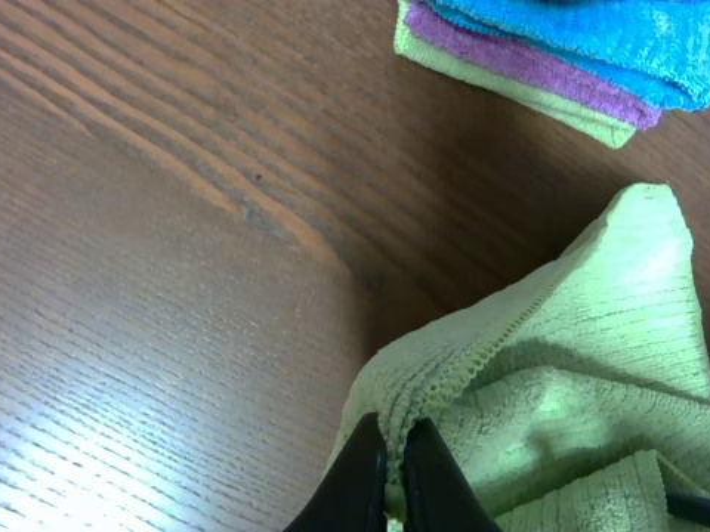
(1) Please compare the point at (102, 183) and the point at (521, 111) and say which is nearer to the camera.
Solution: the point at (102, 183)
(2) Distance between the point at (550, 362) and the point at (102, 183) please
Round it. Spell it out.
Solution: twenty-three centimetres
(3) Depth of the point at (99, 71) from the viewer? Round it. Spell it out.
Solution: twenty-three centimetres
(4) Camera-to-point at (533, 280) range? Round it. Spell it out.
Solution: twenty-three centimetres
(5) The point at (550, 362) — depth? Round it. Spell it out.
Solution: twenty-four centimetres
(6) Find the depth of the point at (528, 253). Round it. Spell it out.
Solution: twenty-six centimetres
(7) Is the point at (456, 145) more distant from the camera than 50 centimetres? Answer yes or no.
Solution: no
